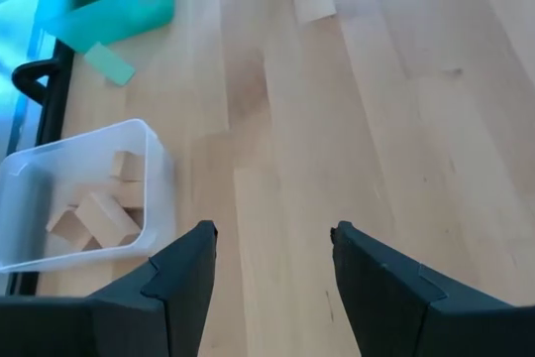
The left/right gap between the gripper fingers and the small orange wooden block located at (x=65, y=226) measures 21 cm left.
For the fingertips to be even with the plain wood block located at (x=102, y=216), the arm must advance 19 cm.
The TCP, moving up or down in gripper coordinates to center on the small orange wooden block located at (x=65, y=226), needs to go 11 cm down.
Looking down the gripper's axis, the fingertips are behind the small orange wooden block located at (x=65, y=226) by 22 cm.
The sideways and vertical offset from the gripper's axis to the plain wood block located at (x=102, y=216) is 15 cm left and 9 cm down.
